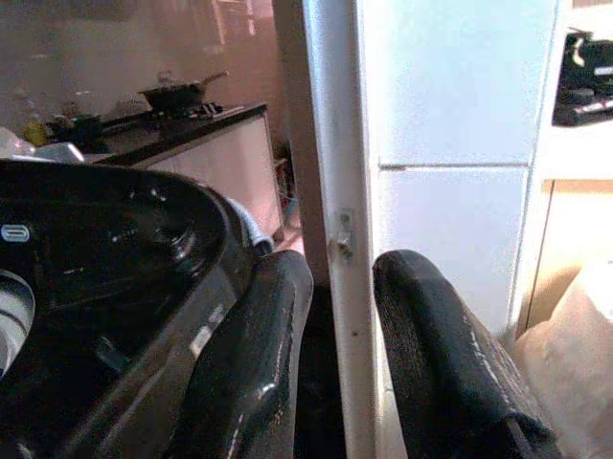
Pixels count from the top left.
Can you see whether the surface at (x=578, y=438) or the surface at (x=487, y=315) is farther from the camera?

the surface at (x=487, y=315)

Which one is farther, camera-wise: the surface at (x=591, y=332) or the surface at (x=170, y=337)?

the surface at (x=591, y=332)

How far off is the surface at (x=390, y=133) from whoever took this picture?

~30.1cm

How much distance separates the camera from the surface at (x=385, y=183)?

~32.0cm

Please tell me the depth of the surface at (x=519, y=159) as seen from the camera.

~28.4cm

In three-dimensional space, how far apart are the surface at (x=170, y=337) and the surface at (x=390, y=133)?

~21.7cm

